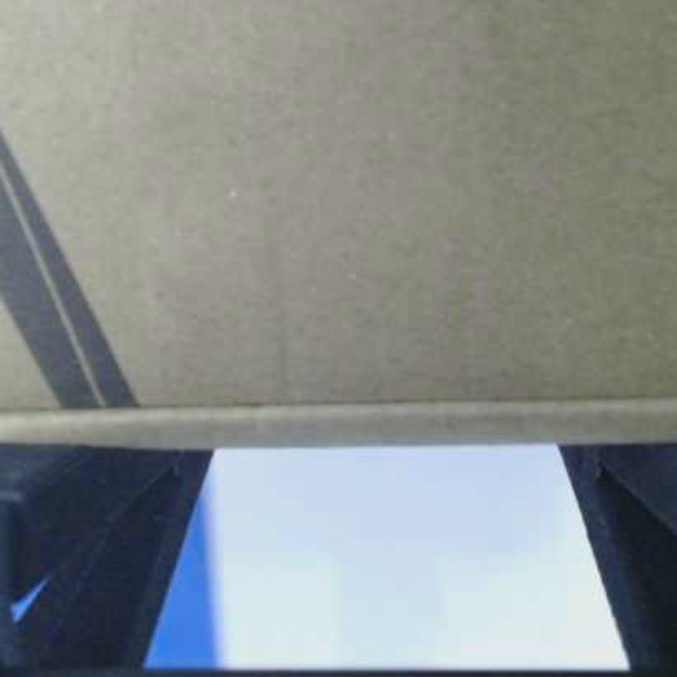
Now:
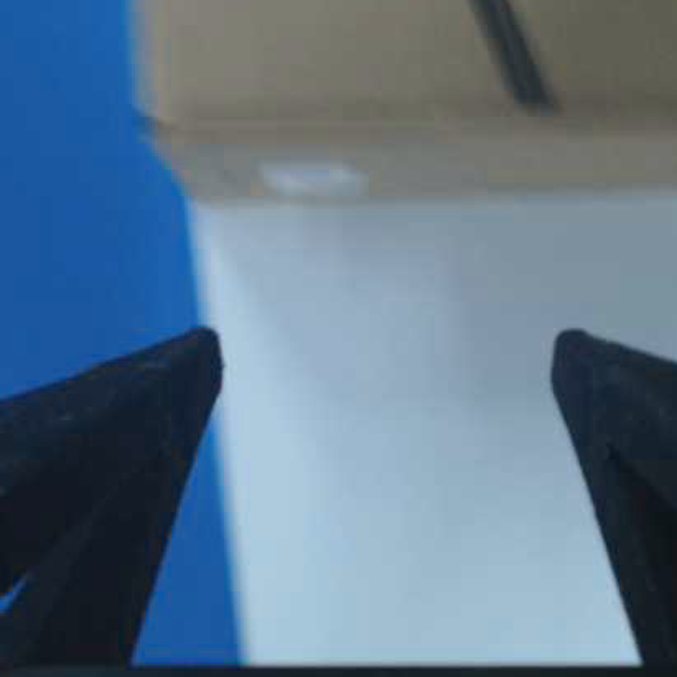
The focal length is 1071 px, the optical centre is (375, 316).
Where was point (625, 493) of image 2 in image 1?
on the gripper
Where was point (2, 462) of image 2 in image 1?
on the gripper
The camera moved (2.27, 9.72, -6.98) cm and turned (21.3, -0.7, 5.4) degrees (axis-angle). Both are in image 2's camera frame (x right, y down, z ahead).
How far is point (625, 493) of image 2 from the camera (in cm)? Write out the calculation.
Same point in image 1: it moves with the camera, so can't triangulate
Depth ≈ 13.7 cm
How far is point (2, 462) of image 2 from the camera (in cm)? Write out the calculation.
Same point in image 1: it moves with the camera, so can't triangulate
Depth ≈ 9.5 cm
